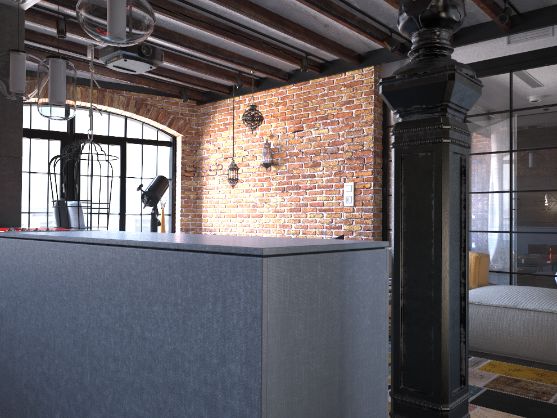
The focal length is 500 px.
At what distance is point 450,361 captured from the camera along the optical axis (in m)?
1.18

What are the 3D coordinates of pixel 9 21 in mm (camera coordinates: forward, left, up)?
(3539, 1909, 1327)

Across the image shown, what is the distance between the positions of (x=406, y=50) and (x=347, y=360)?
431cm

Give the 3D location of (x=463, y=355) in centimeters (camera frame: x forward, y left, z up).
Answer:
(126, -47, -37)

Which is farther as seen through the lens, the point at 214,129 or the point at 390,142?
the point at 214,129

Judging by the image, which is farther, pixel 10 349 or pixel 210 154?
pixel 210 154

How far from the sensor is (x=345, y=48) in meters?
5.22

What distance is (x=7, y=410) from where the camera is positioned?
215 centimetres

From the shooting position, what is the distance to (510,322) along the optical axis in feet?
10.9

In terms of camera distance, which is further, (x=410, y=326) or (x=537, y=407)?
(x=537, y=407)

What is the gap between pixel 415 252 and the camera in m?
1.23

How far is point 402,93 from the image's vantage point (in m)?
1.24

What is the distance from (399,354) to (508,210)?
152 inches

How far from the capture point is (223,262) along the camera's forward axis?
1.27 meters

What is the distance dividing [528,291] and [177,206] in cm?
494

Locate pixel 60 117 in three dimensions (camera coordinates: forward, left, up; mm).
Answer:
(2738, 1195, 500)

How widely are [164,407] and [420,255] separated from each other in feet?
2.73

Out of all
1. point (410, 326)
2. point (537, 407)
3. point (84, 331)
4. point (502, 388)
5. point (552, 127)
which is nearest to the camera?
point (410, 326)

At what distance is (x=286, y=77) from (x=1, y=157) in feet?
11.6

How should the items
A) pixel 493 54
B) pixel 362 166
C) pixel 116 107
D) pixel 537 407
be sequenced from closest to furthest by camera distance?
pixel 537 407 → pixel 493 54 → pixel 362 166 → pixel 116 107

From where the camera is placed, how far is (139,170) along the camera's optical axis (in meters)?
43.4

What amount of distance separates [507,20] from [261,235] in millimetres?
3668

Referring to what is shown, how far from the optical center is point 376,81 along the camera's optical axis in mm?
5413
